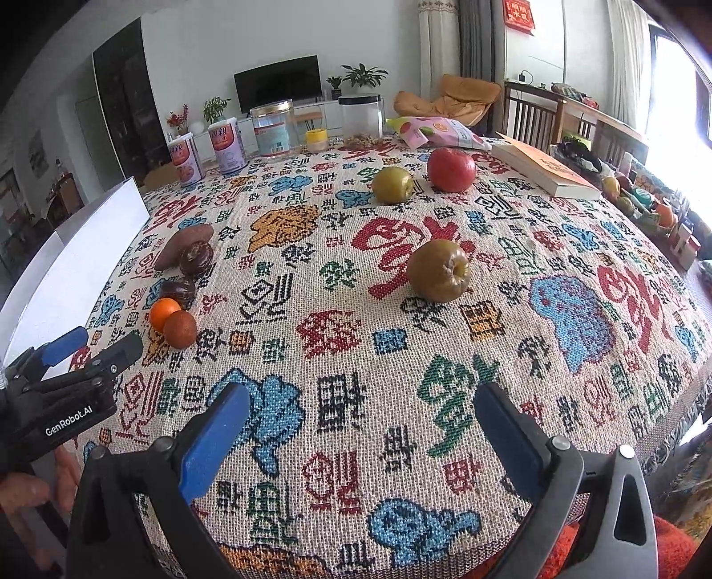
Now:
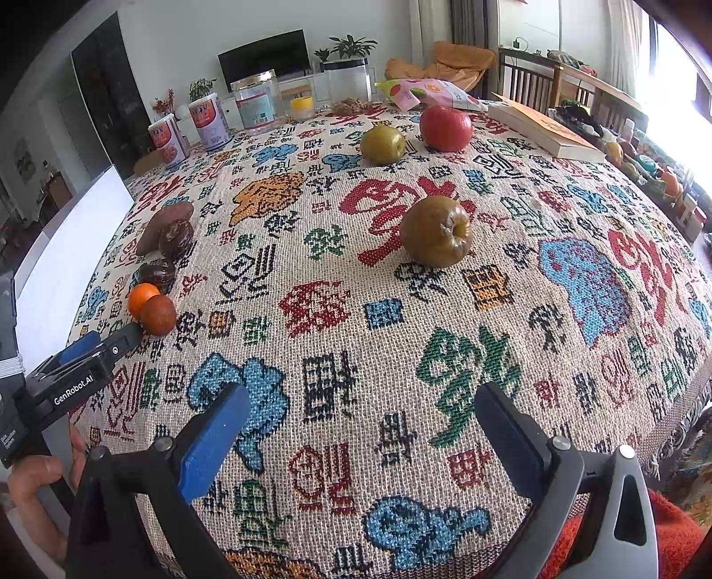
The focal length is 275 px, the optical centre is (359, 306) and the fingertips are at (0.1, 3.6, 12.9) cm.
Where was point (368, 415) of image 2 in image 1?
[375, 428]
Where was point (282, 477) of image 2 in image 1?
[295, 480]
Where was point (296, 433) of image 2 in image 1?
[310, 441]
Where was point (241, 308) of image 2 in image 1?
[260, 330]
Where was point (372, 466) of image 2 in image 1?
[377, 472]
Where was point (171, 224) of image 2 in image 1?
[193, 245]
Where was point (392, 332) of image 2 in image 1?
[397, 358]
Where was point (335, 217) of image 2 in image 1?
[348, 252]
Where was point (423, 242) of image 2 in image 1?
[426, 280]
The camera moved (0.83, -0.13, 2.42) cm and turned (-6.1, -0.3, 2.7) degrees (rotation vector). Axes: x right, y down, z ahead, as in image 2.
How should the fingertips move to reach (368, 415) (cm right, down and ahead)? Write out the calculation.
Same point in image 1: (375, 428)
Lens distortion: too large to triangulate
Depth by eye ≈ 13.5 cm
Right of the camera ≈ 0.5 cm
Down from the camera ≈ 5.6 cm
From the fingertips = (right, down, depth) - fingertips = (0.5, 5.6, 13.5) - (0.1, 3.6, 12.9) = (0.4, 2.0, 0.6) cm
Is that point where the fingertips would close? no
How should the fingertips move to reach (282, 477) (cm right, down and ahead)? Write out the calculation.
Same point in image 1: (295, 480)
Lens distortion: noticeable, but triangulation still works here
Without the rotation = (295, 480) rotated by (6.1, 0.3, -2.7) degrees = (307, 444)
Shift in y = 444 - 477 = -33 px
Pixels from centre = 444 - 306 = 138 px
Depth = (focal length * move down - pixels from centre * move ahead) / shift = (275 * (-0.13) - 138 * 2.42) / (-33) = (-35.75 - 333.96) / (-33) = -369.71 / (-33) = 11.2 cm
Right of the camera ≈ -3.8 cm
Down from the camera ≈ 8.4 cm
From the fingertips = (right, down, depth) - fingertips = (-3.8, 8.4, 11.2) - (0.1, 3.6, 12.9) = (-3.9, 4.8, -1.7) cm
Is that point where the fingertips would close? no
